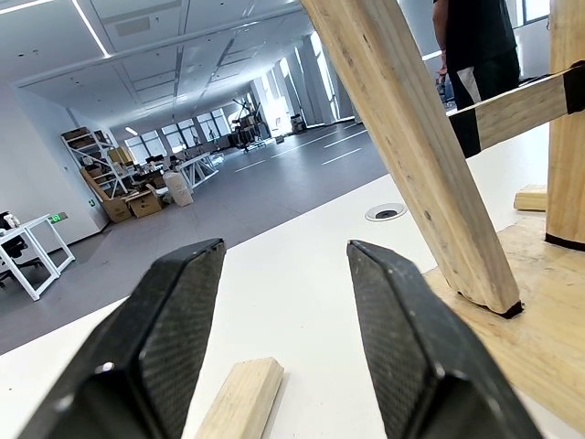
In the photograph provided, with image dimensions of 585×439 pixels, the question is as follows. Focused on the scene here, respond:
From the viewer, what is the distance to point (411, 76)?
117 millimetres

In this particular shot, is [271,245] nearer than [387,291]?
No

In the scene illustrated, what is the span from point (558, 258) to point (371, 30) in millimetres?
200

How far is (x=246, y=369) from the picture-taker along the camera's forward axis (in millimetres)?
200

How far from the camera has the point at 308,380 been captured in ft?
0.661

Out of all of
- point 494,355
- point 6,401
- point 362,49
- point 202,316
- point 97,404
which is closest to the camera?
point 97,404

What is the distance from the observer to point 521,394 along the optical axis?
5.10 inches

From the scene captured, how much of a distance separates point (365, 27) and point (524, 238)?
21.2 centimetres

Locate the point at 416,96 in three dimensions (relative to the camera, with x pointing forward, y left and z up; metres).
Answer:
(0.119, -0.054, 0.059)

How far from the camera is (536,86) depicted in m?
0.155

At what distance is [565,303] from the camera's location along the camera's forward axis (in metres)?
0.161

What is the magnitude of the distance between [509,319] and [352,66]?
0.167m

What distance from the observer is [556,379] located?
129 millimetres

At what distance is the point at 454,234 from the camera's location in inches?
5.84

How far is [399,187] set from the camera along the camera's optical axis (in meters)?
0.163

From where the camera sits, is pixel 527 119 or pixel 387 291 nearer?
pixel 387 291

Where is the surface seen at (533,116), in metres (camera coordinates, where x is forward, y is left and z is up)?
(0.159, -0.139, 0.067)

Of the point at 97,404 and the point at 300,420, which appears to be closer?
the point at 97,404

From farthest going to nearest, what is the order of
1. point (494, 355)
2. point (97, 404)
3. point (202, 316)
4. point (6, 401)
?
point (6, 401)
point (494, 355)
point (202, 316)
point (97, 404)

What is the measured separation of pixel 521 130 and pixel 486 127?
0.027 m

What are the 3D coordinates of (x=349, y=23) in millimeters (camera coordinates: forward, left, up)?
(114, -24, 86)

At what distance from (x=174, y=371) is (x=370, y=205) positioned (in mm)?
425

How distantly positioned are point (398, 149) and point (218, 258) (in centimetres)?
10.5
